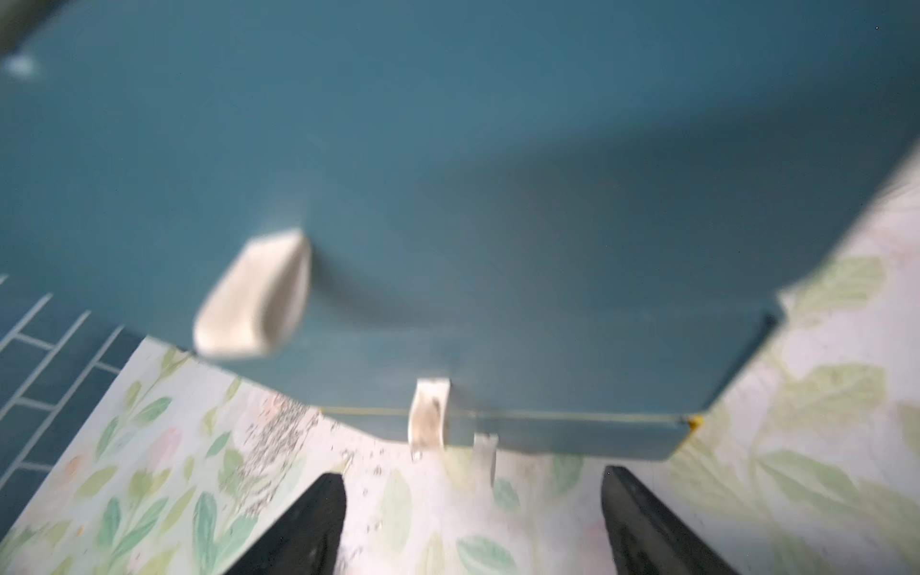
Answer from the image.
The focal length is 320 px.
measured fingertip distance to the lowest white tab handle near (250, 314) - 7.4 centimeters.
